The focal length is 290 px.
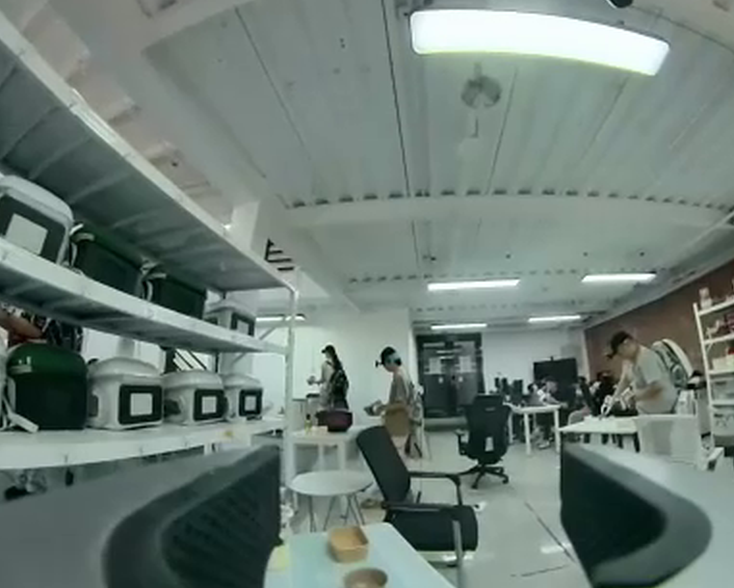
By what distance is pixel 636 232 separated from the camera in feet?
8.529

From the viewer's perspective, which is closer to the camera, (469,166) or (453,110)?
(453,110)

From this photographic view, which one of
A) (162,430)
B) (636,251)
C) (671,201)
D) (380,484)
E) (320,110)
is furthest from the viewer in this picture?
(636,251)

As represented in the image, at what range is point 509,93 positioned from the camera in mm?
1464

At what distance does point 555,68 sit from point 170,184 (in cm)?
198.5

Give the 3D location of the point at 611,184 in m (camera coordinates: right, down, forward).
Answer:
(2.196, -1.070, 2.015)

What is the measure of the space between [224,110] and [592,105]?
242.0 centimetres

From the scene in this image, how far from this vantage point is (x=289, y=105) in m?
1.723

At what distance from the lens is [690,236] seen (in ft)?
7.903

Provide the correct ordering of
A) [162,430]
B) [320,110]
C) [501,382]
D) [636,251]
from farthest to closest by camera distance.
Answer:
[501,382] → [636,251] → [320,110] → [162,430]

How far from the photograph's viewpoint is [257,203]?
2.305m

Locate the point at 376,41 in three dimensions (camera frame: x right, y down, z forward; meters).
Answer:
(-0.005, -1.337, 1.287)

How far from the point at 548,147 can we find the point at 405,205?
129.8 centimetres

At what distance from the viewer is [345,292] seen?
4639 millimetres

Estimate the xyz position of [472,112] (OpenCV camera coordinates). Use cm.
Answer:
(64.0, -119.0, 163.5)

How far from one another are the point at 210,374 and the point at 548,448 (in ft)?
15.817

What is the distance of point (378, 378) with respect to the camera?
5.092 metres

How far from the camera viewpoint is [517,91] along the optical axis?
1.436 meters

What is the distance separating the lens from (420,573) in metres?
0.618

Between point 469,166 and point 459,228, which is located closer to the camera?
point 469,166

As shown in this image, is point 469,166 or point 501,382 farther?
point 501,382

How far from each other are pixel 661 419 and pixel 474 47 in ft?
7.748

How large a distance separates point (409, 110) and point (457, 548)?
2455 millimetres
